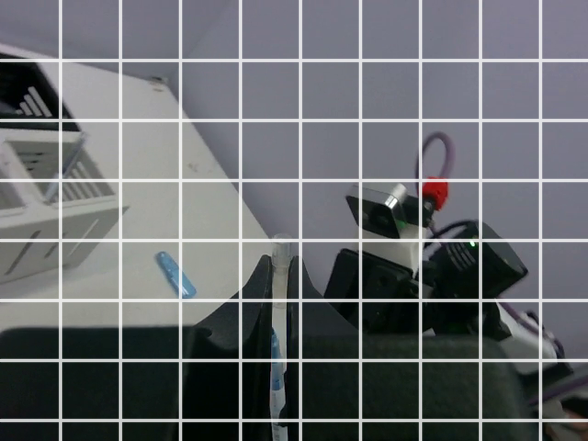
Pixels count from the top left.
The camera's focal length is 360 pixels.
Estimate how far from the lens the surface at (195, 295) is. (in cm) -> 56.5cm
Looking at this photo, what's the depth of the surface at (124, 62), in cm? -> 80.0cm
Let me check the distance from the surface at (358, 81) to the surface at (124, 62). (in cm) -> 52.5cm
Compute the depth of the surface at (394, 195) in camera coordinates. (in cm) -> 25.1cm
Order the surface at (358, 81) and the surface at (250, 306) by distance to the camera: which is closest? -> The surface at (250, 306)
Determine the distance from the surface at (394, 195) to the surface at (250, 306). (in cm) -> 18.1cm
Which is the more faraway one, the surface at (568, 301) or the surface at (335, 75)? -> The surface at (335, 75)
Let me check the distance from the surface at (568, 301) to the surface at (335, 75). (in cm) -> 61.7cm
